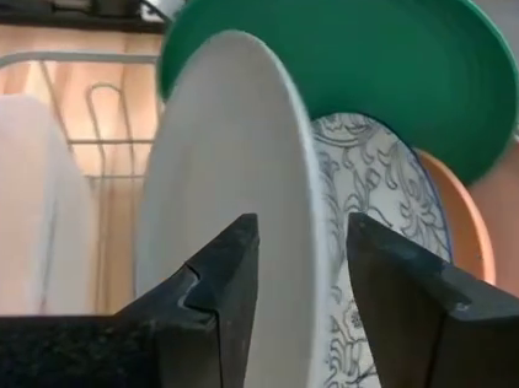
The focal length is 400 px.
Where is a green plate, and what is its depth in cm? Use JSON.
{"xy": [392, 52], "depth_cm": 25.0}
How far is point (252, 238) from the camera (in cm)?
8.9
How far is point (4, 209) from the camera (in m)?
0.244
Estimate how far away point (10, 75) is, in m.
0.424
